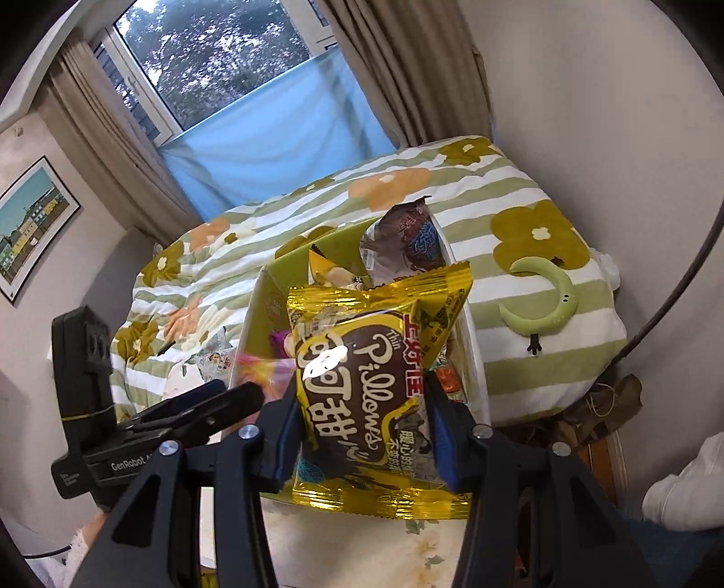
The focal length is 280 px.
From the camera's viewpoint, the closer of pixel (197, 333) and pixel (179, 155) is pixel (197, 333).
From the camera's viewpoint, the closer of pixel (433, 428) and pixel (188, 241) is pixel (433, 428).
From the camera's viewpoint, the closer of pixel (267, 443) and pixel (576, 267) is pixel (267, 443).
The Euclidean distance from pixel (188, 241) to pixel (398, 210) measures 1.303 m.
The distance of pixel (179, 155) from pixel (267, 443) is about 1.736 m.
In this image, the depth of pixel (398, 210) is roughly 0.271 m.
